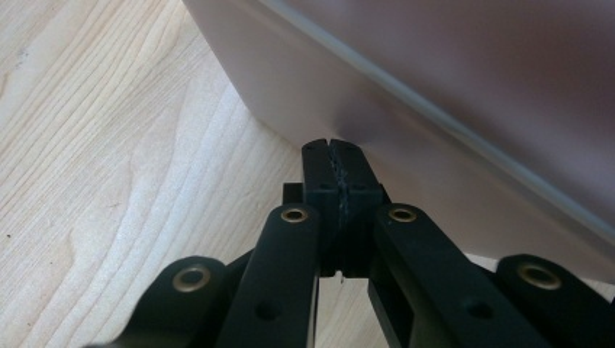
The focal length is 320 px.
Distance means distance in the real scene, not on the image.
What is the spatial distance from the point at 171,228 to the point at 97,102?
0.089 metres

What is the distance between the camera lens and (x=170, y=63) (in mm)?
188

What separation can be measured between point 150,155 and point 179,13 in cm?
9.1

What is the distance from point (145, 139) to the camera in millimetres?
181

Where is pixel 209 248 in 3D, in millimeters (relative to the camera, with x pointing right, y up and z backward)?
(-53, -40, -170)

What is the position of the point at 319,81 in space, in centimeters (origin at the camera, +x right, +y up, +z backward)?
(0.3, 2.4, -8.2)

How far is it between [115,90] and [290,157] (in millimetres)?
113

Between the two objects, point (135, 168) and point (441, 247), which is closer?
point (441, 247)

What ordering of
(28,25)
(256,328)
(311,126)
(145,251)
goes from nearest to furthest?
(256,328)
(311,126)
(145,251)
(28,25)

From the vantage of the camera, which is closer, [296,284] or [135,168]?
[296,284]

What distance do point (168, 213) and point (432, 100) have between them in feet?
0.507

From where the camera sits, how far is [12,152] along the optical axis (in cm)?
18.1

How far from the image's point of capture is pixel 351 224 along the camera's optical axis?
3.40 inches

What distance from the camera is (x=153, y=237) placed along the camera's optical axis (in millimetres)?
172

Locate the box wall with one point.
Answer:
[435,123]

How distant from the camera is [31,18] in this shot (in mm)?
195

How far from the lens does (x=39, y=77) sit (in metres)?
0.188

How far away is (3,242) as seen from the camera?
6.80 inches
